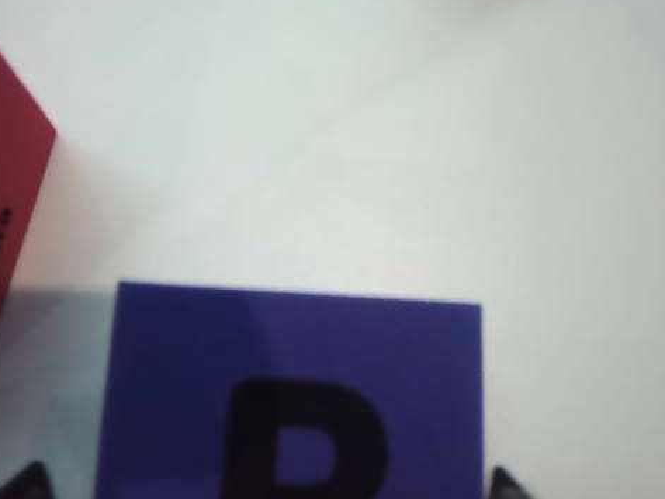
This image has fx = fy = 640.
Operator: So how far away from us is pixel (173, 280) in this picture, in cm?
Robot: ~13.5 cm
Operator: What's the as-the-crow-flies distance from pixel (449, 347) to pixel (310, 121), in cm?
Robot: ~7.4 cm
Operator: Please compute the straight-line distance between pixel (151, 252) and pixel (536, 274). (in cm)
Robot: ~8.7 cm
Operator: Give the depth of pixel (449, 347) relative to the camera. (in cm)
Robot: ~9.0 cm
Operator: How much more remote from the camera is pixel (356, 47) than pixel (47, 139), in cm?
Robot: ~2.0 cm
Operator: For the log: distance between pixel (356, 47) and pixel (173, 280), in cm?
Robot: ~6.9 cm
